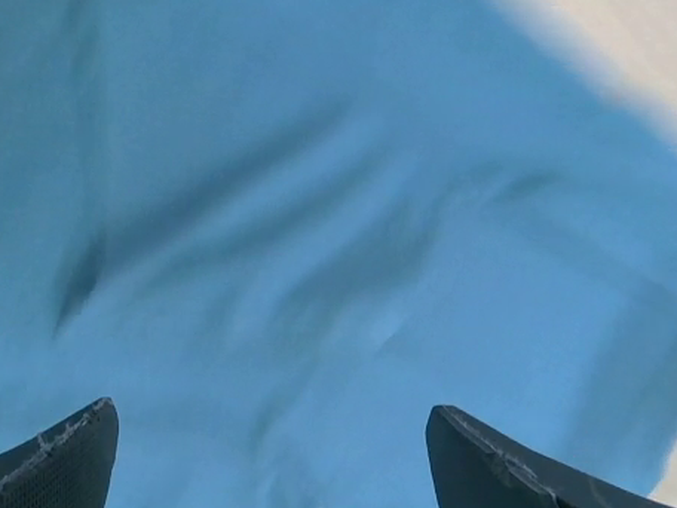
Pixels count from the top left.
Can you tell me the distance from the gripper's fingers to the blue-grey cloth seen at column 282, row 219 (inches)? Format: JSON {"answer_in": 7.2}
